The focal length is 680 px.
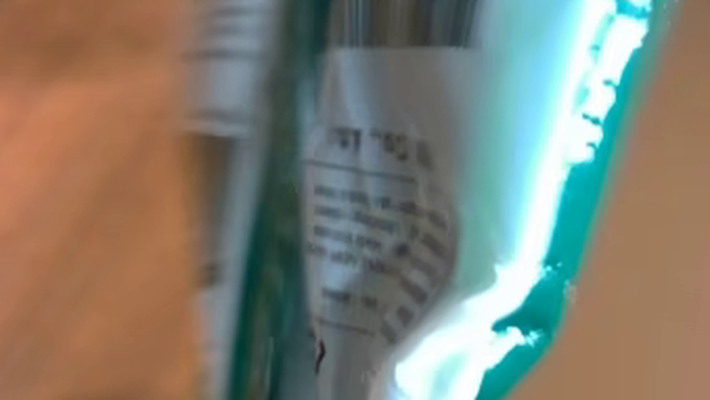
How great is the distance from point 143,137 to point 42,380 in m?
0.243

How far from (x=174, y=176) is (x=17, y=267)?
0.137 m

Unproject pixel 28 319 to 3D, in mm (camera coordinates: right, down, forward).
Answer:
(-263, 97, 552)

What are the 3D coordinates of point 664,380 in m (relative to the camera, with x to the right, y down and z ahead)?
(0.245, 0.142, 0.518)

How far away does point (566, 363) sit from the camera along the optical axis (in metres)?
0.558

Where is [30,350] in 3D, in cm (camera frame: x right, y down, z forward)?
(-27.2, 12.7, 57.0)

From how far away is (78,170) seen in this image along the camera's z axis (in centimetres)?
51.1

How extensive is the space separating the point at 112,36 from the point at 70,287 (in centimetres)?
21.6

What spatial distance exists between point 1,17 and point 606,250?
479 mm

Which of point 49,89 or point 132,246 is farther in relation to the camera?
point 132,246

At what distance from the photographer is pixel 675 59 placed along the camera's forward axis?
1.972 feet

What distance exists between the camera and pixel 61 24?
0.447 metres

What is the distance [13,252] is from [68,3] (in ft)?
0.626

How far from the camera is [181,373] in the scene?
0.722 m

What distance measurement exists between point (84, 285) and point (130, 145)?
133 mm

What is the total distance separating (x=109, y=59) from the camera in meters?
0.481

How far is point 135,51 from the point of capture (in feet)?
1.605

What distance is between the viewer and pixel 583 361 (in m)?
0.553

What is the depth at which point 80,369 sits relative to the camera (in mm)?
621
